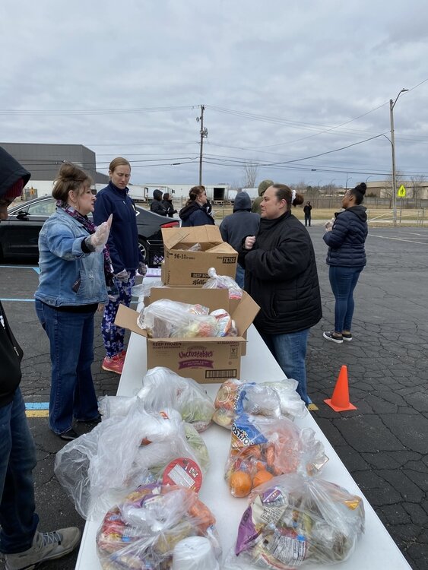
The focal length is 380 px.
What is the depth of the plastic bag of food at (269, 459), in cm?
135.6
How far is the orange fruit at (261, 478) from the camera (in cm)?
126.7
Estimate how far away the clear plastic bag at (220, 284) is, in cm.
270.9
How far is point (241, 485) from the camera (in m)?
1.26
